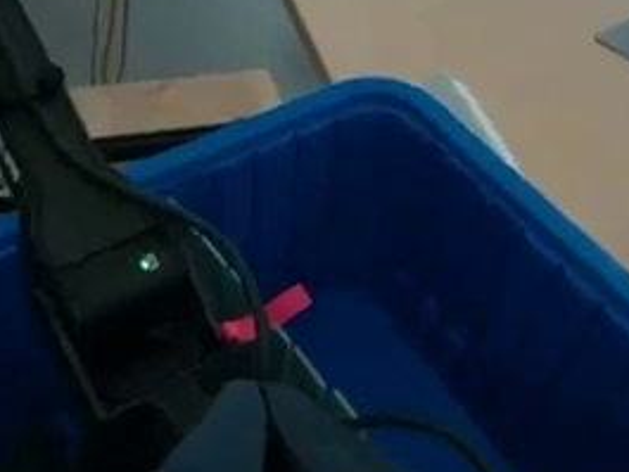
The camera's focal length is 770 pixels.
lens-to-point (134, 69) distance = 85in
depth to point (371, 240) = 25in
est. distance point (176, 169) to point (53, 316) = 6in
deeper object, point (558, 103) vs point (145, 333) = point (558, 103)
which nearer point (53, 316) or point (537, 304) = point (53, 316)
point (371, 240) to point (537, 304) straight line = 6in
